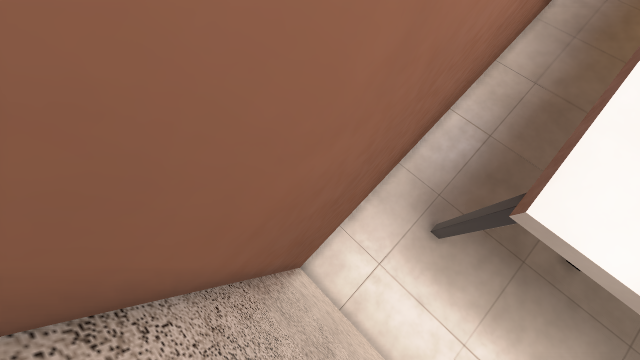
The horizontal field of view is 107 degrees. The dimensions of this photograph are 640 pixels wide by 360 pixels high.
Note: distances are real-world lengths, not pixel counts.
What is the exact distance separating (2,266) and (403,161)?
1290mm

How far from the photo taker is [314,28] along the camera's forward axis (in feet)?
0.426

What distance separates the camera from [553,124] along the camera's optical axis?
126.7 centimetres

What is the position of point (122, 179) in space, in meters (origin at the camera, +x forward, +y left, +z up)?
(0.105, 0.087, 0.000)

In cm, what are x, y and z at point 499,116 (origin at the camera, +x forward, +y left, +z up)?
(129.9, -97.5, 34.5)

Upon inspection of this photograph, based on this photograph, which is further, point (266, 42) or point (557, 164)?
point (557, 164)

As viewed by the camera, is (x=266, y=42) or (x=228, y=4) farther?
(x=266, y=42)

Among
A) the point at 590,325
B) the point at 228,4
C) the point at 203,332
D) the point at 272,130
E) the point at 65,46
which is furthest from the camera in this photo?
the point at 590,325

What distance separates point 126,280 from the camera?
15.9 centimetres

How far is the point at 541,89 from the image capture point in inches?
52.66

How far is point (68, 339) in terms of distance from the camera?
13.6cm

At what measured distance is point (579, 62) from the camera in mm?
1380

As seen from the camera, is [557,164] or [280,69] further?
[557,164]

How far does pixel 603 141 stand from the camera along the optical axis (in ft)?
1.691

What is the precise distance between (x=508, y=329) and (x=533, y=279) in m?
0.244

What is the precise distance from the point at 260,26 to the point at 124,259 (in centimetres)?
15.1

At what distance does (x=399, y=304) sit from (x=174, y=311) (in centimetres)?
103.8

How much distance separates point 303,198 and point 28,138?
284mm

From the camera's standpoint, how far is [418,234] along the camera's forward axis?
112.8 centimetres

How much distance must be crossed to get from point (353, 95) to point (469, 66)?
0.700 meters

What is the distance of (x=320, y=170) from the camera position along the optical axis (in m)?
0.315

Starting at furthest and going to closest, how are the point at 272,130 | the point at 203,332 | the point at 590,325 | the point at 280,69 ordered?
the point at 590,325 > the point at 203,332 > the point at 272,130 > the point at 280,69

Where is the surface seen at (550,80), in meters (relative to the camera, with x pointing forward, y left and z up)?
(1.353, -1.304, 0.563)
